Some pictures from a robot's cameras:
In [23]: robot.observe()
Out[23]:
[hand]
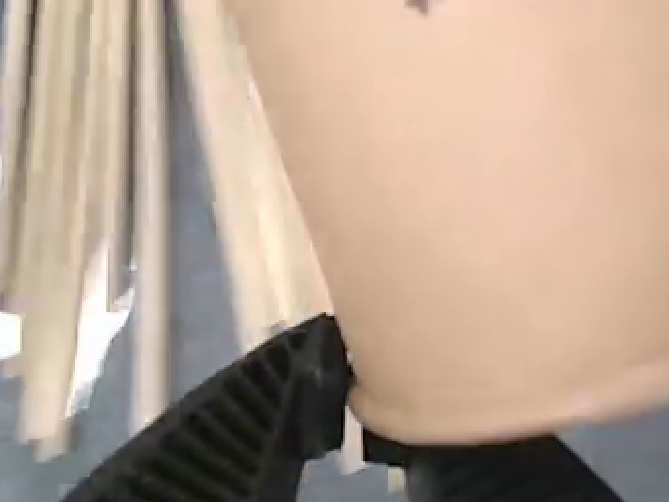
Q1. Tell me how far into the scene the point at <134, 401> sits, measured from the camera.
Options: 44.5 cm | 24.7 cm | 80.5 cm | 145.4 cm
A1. 24.7 cm

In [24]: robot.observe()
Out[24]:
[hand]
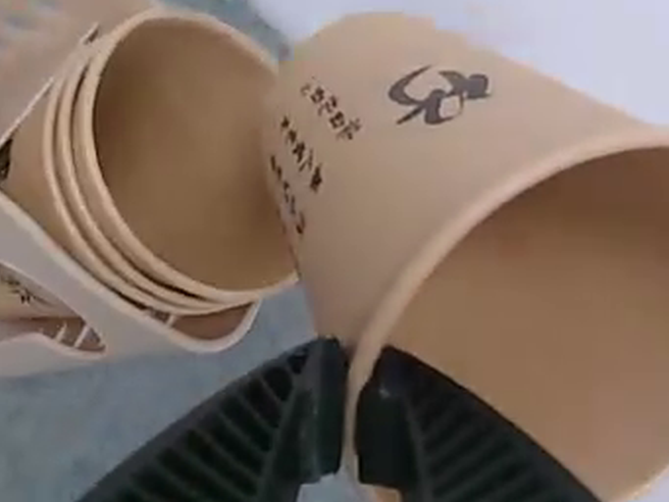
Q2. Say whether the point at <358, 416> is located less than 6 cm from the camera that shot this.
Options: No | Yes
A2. No

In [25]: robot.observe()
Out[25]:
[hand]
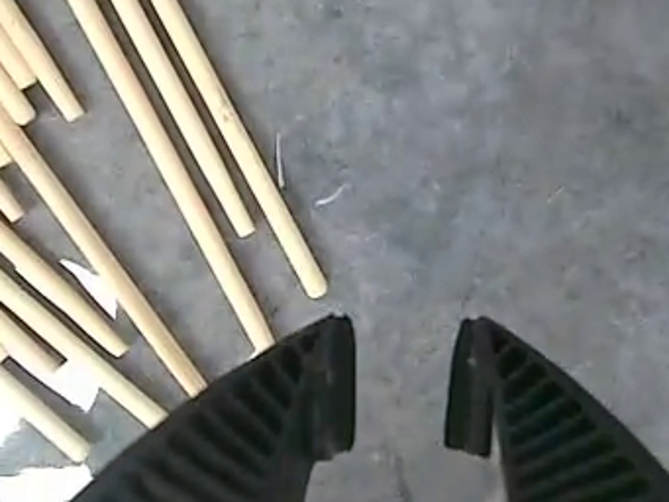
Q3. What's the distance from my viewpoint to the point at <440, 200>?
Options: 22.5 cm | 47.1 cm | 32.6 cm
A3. 22.5 cm

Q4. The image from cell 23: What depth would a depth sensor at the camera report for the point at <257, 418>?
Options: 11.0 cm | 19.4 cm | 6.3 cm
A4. 11.0 cm

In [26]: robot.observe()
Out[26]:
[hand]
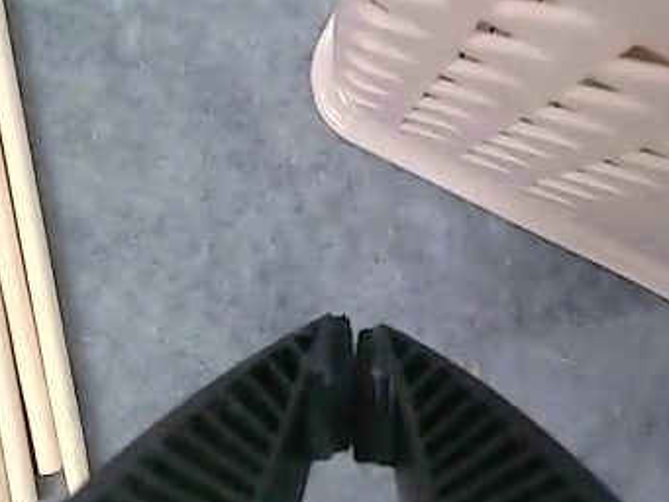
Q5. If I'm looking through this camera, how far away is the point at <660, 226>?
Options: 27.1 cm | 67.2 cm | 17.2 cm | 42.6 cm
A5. 17.2 cm

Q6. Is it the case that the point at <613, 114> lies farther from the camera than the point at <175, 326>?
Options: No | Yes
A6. No

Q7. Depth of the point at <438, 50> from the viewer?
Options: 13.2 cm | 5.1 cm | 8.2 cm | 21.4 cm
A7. 13.2 cm

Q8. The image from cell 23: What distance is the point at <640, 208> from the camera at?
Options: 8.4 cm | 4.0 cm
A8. 8.4 cm

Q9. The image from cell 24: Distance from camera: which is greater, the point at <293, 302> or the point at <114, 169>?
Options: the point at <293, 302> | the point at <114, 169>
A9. the point at <293, 302>

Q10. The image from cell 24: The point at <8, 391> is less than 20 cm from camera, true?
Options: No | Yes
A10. No

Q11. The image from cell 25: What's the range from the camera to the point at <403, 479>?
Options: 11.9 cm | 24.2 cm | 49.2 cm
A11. 24.2 cm

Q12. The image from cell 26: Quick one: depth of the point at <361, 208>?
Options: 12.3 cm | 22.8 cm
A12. 22.8 cm

